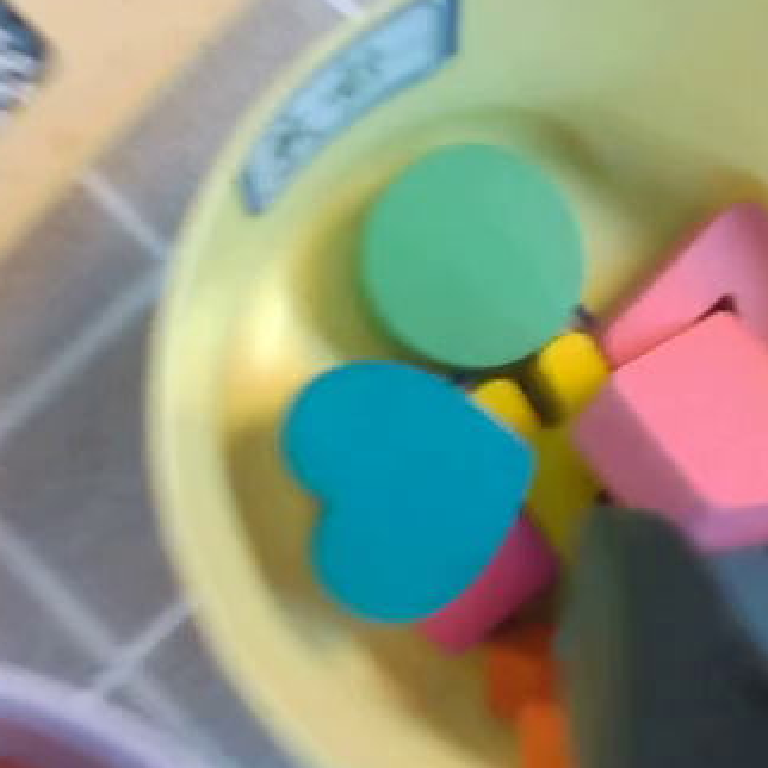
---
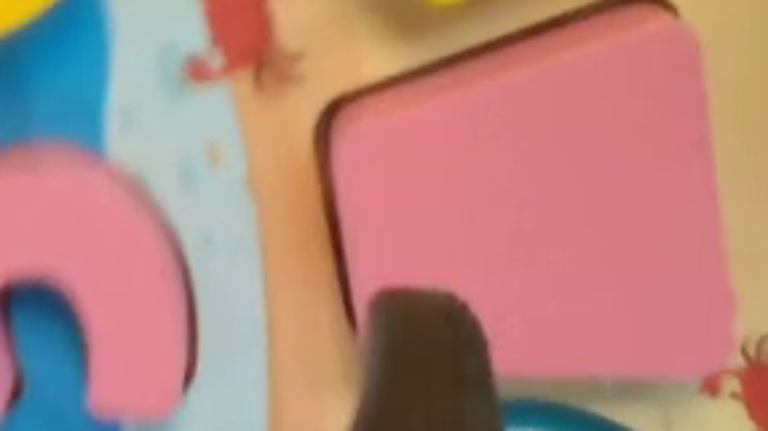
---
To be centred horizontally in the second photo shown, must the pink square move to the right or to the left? Left
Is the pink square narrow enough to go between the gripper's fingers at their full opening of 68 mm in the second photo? Yes
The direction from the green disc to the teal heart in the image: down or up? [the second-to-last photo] Down
